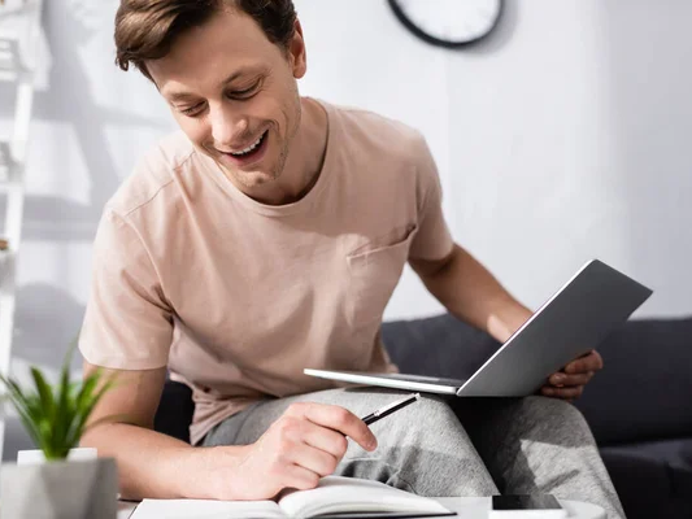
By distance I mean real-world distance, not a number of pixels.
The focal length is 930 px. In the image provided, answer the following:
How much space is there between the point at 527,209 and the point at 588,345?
1.47m

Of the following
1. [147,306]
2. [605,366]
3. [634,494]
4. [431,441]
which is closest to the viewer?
[431,441]

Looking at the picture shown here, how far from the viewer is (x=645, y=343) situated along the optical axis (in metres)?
2.51

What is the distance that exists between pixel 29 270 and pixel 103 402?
1.33 meters

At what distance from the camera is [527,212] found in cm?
289

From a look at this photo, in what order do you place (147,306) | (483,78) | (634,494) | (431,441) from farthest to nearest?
(483,78) > (634,494) > (147,306) > (431,441)

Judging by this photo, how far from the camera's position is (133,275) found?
1.39m

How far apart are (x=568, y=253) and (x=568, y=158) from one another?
0.30 metres

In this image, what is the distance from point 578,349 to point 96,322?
0.74 m

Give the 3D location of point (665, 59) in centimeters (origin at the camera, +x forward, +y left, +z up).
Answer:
(302, -104, 65)

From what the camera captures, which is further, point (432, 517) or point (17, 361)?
point (17, 361)

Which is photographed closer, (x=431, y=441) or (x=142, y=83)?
(x=431, y=441)

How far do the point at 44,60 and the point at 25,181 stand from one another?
35 cm

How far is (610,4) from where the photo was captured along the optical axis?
2981mm

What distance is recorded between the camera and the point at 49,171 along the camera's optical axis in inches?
102

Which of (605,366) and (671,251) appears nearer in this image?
(605,366)

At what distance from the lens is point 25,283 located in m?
2.57

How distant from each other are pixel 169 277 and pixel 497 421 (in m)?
0.54

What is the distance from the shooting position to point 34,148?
2.58 m

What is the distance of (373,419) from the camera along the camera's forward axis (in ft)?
3.43

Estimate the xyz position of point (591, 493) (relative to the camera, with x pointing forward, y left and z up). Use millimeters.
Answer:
(1141, -302, -289)

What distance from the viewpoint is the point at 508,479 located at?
50.9 inches

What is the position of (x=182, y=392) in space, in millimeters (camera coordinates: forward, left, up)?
(1833, 323, -263)
